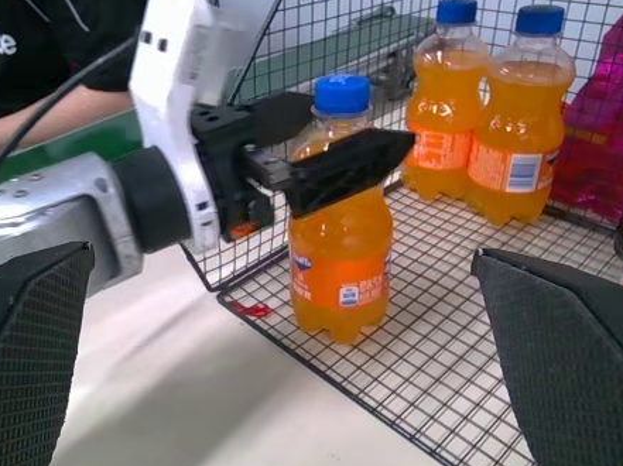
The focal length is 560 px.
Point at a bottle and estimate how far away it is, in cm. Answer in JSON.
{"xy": [519, 136], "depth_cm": 39.6}
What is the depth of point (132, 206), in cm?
23.0
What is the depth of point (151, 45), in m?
0.231
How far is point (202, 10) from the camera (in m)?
0.210
